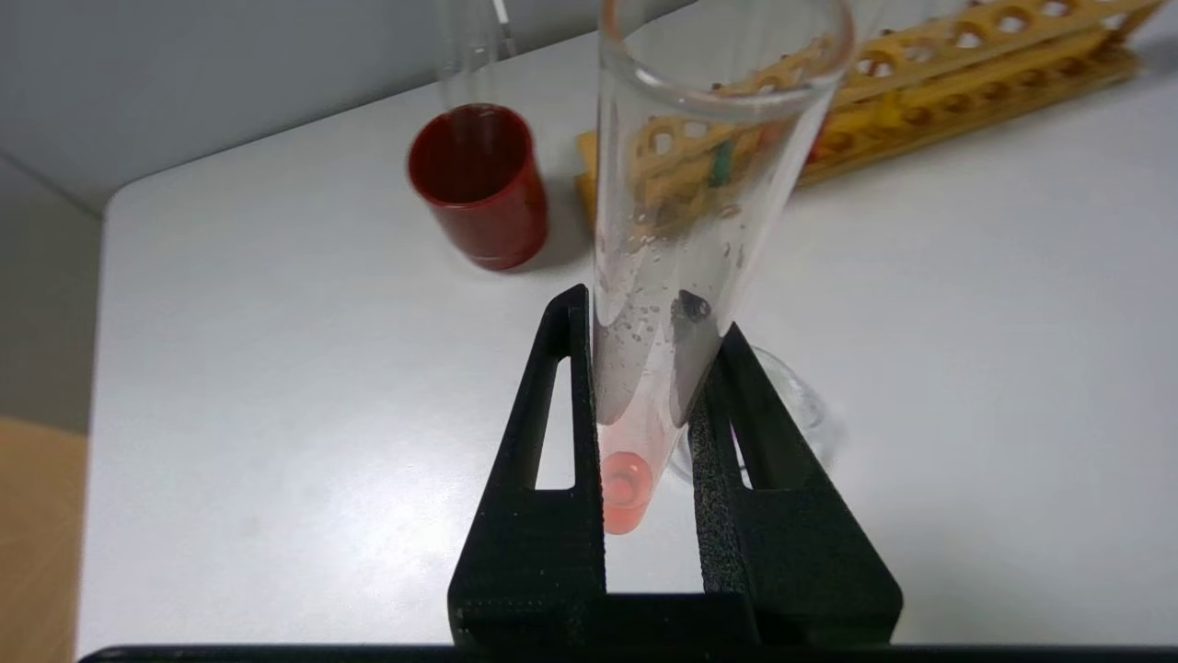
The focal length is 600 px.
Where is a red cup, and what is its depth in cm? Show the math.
Pixel: (472, 159)
Opposite edges: (458, 106), (495, 269)
Size in pixels = √((495 - 458)² + (269 - 106)²) = 167 px
Actual size ≈ 11.0 cm
Depth = focal length × actual size / size in pixels = 600 × 11.0 / 167 = 39.5 cm
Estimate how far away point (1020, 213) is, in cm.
40.3
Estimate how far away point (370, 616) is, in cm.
35.6
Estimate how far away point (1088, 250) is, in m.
0.388
